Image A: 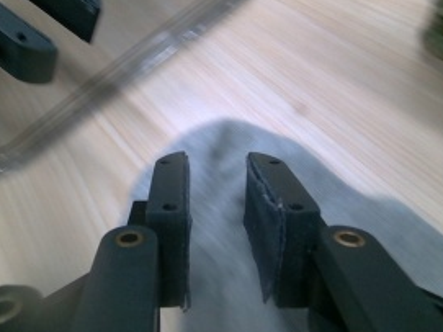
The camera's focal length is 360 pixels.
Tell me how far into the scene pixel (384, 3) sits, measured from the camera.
The depth at pixel (384, 3) is 16.3 cm.
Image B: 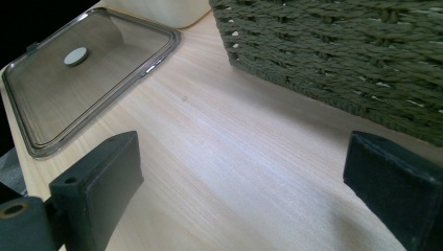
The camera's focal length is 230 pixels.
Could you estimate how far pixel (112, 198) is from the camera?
The picture puts pixel (112, 198) at a depth of 7.2 cm.
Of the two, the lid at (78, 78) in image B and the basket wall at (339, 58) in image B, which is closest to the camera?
Looking at the lid at (78, 78) in image B and the basket wall at (339, 58) in image B, the camera sits closer to the basket wall.
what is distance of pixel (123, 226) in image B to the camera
Pixel (123, 226) in image B sits 14.9 cm from the camera.
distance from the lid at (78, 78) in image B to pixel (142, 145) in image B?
The Euclidean distance from the lid at (78, 78) in image B to pixel (142, 145) in image B measures 17.4 cm.
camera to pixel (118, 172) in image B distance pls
The distance between the camera and pixel (118, 172) in image B comes out to 7.5 cm.
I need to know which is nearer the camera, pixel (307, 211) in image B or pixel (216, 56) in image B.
Depth-wise, of pixel (307, 211) in image B and pixel (216, 56) in image B, the nearer is pixel (307, 211) in image B.
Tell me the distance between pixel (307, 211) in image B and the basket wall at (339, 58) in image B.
Straight-line distance, pixel (307, 211) in image B to the basket wall at (339, 58) in image B: 8.4 cm.
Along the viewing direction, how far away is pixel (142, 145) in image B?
Relative to the camera, pixel (142, 145) in image B sits at a depth of 18.7 cm.
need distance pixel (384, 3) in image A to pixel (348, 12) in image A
The distance separating pixel (384, 3) in image A and pixel (348, 12) in image A is roughly 1.5 cm.
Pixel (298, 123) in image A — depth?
Measured from the camera, pixel (298, 123) in image A is 14.5 cm away.
